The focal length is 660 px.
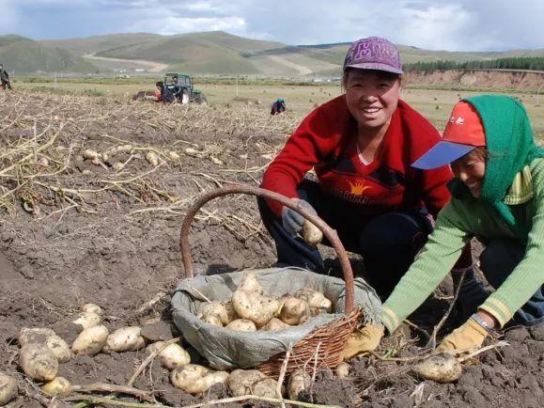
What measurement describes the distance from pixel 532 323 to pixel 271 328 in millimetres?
1264

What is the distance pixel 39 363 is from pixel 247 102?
23.3 meters

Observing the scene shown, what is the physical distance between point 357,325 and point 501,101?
1166mm

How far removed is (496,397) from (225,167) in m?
4.16

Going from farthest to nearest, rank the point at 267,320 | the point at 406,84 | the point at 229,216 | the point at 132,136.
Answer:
1. the point at 406,84
2. the point at 132,136
3. the point at 229,216
4. the point at 267,320

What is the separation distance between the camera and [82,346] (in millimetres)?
3082

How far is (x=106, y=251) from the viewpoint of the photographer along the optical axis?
4.03 m

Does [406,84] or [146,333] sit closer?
[146,333]

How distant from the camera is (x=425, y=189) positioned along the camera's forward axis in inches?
140

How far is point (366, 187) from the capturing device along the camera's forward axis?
361 centimetres

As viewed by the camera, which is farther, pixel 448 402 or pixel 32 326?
pixel 32 326

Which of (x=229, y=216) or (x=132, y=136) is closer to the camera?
(x=229, y=216)

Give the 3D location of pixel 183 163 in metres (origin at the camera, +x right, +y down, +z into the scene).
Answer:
(-0.83, -0.38, 6.32)

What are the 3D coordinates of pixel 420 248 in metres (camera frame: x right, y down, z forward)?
(0.86, 0.26, 3.80)

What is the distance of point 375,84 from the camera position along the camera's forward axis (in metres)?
3.28

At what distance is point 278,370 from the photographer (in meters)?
2.78

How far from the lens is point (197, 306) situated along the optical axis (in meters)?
3.35

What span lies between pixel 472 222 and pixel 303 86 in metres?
65.3

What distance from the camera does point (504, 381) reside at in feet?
8.85

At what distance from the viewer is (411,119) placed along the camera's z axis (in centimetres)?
347

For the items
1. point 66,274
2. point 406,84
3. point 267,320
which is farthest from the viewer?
point 406,84

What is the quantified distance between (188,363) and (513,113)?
1806 mm

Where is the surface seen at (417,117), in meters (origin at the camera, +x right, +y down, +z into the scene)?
(0.78, -0.46, 3.54)
